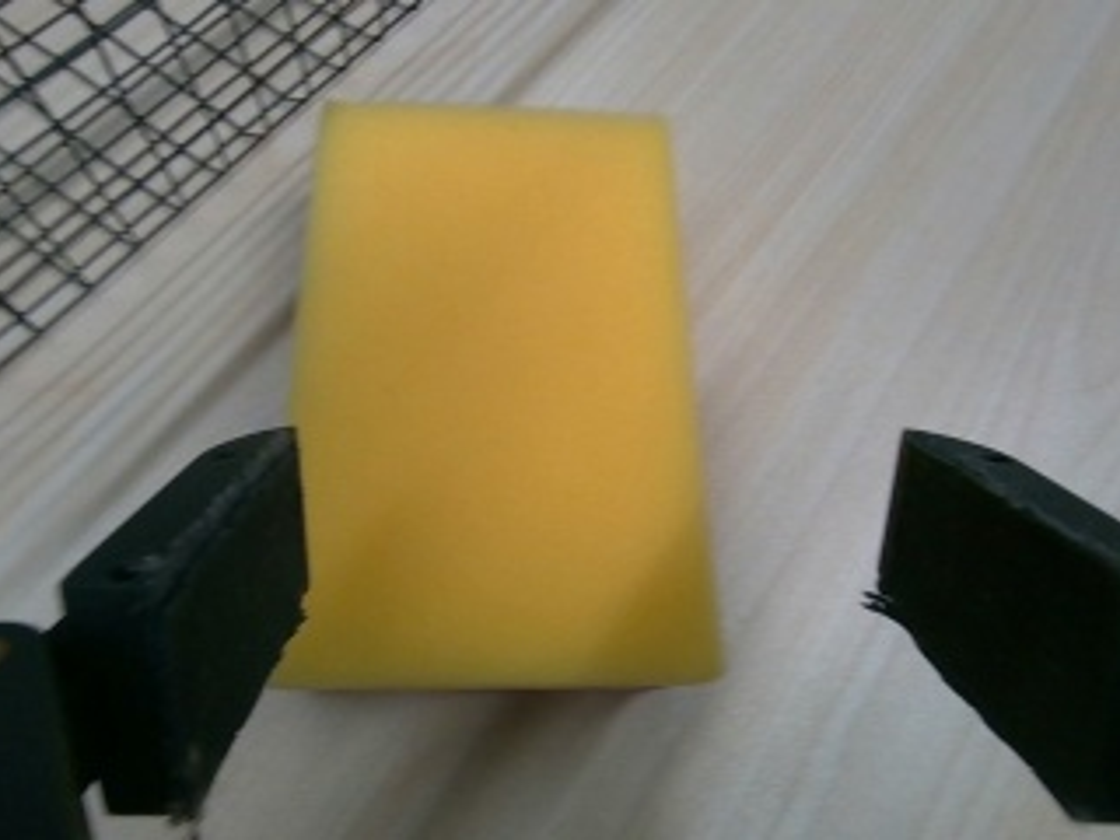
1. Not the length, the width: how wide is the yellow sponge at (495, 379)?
6.8 centimeters.
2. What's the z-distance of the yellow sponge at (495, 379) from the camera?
13.1 centimeters.
